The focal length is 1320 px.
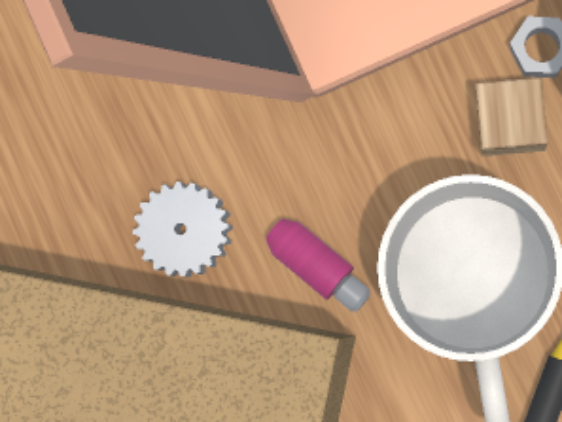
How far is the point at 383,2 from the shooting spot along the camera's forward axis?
0.61 metres

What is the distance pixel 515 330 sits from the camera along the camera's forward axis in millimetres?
599

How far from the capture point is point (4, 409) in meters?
0.56

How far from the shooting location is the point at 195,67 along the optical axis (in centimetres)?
50.1

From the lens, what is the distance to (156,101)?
637 millimetres

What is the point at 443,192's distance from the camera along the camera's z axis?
22.00 inches

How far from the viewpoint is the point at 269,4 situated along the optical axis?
2.014 ft
